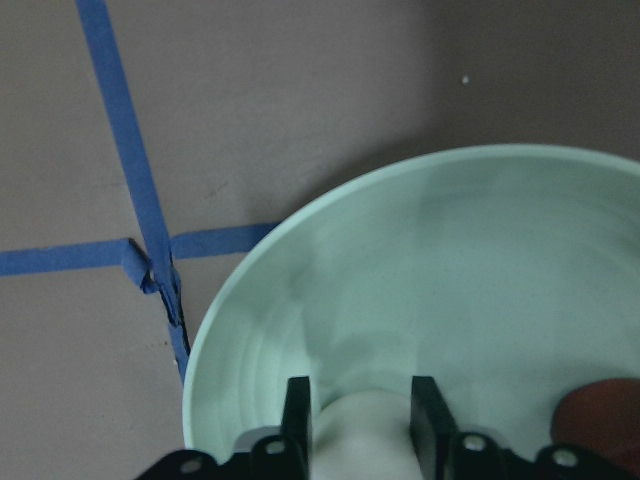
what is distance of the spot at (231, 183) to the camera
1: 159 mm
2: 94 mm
1
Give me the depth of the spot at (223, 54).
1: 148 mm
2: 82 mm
1
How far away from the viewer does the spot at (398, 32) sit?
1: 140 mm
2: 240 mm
1
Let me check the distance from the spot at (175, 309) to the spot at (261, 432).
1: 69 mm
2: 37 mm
1
